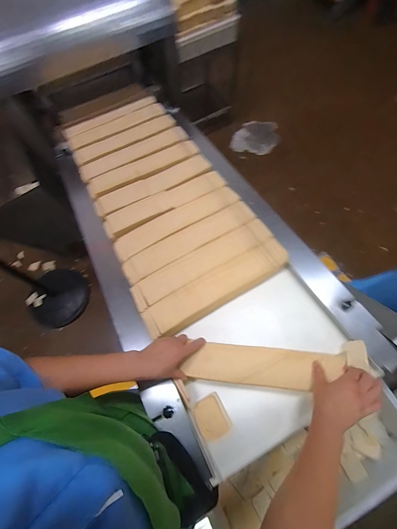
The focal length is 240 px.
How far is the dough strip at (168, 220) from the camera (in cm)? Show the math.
Edges: (116, 252), (232, 190)
Actual span ≈ 38.6 cm
Apparent span = √((232 − 116)² + (252 − 190)²) = 132 px
Depth = focal length × actual span / apparent span = 240 × 38.6 / 132 = 70.2 cm
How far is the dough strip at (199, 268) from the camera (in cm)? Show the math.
Edges: (134, 300), (265, 226)
Actual span ≈ 39.4 cm
Apparent span = √((265 − 134)² + (300 − 226)²) = 150 px
Depth = focal length × actual span / apparent span = 240 × 39.4 / 150 = 63.0 cm
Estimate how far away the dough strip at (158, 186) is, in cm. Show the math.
Edges: (96, 209), (207, 161)
Actual span ≈ 39.4 cm
Apparent span = √((207 − 96)² + (209 − 161)²) = 121 px
Depth = focal length × actual span / apparent span = 240 × 39.4 / 121 = 78.1 cm
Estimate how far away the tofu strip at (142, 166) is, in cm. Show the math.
Edges: (88, 190), (196, 146)
Actual span ≈ 39.8 cm
Apparent span = √((196 − 88)² + (190 − 146)²) = 117 px
Depth = focal length × actual span / apparent span = 240 × 39.8 / 117 = 81.6 cm
